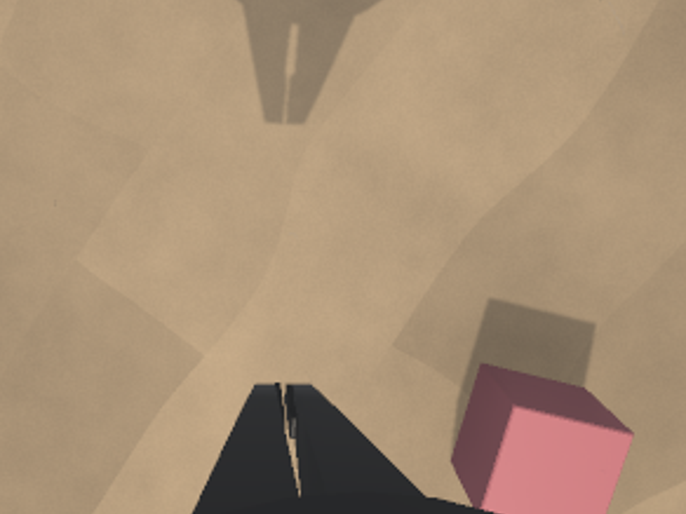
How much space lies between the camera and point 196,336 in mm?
228

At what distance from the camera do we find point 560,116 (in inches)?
8.82

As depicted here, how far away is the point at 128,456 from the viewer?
0.234 m

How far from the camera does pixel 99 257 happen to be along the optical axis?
22.0 cm

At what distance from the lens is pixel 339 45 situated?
214 mm

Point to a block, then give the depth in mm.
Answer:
(539, 451), 209 mm
